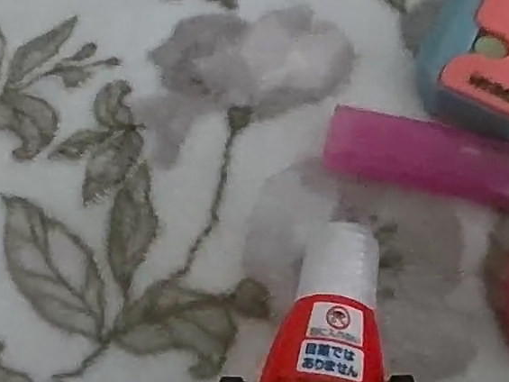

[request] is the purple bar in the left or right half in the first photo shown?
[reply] right
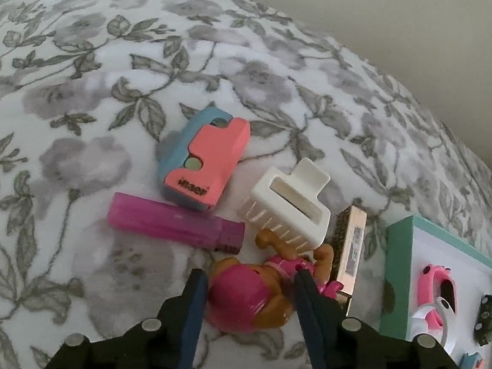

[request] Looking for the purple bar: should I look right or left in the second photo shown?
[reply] left
